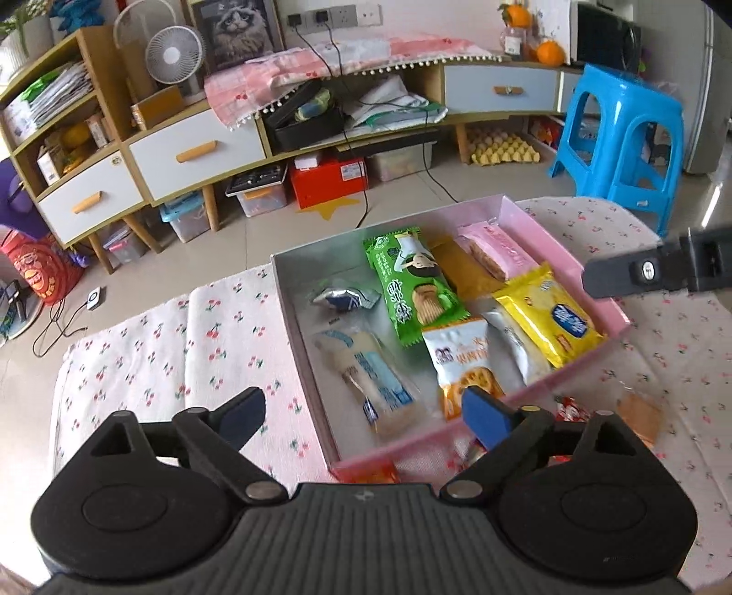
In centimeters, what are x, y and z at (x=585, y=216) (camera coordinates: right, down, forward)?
(29.6, -12.6, 37.0)

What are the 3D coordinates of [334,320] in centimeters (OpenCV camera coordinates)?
(-2.5, 0.8, 29.1)

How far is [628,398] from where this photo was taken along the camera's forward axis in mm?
196

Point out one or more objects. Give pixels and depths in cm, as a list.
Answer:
- brown packet (638, 419): 18.4 cm
- blue plastic stool (627, 137): 61.0 cm
- cherry-print cloth (151, 366): 29.0 cm
- red wrapper (572, 410): 18.6 cm
- pink box (544, 250): 29.8 cm
- pale blue bar (371, 380): 23.0 cm

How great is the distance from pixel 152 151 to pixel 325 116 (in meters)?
0.491

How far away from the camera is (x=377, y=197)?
1010mm

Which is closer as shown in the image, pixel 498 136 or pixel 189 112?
pixel 189 112

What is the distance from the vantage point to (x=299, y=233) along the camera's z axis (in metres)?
0.943

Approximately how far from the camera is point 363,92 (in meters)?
0.886

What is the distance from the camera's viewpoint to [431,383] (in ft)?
0.792

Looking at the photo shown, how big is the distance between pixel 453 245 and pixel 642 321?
21.7 centimetres

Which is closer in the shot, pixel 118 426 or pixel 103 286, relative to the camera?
pixel 118 426

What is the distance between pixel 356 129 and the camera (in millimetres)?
878

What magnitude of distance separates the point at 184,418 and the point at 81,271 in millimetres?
1383

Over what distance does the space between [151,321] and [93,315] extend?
2.724 ft

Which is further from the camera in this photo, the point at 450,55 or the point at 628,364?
the point at 450,55

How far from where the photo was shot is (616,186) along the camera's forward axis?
710 millimetres

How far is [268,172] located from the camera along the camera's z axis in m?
0.925
